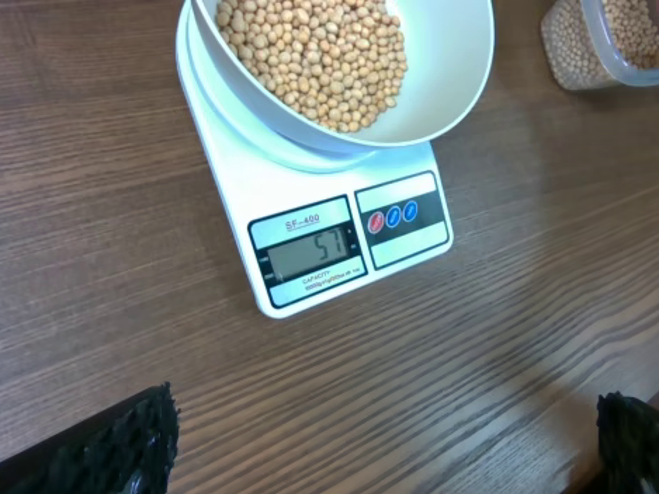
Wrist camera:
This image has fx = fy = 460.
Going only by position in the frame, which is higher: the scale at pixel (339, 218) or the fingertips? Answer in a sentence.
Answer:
The scale at pixel (339, 218) is higher in the frame.
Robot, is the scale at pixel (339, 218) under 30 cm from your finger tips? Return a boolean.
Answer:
true
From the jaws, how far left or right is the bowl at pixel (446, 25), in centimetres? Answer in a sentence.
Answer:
To be in line with the bowl at pixel (446, 25), the fingertips should slide 3.0 cm to the right.
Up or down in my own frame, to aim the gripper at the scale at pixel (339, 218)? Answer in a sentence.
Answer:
In the tool frame, pointing straight at the scale at pixel (339, 218) requires the gripper to move down.
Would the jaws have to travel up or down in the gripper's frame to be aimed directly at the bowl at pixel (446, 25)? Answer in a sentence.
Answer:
For pointing at the bowl at pixel (446, 25), the required vertical shift in the gripper's frame is up.
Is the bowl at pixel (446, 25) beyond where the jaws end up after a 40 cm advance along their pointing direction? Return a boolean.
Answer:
false
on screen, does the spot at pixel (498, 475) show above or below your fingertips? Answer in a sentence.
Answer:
In the picture, the spot at pixel (498, 475) is below the fingertips.
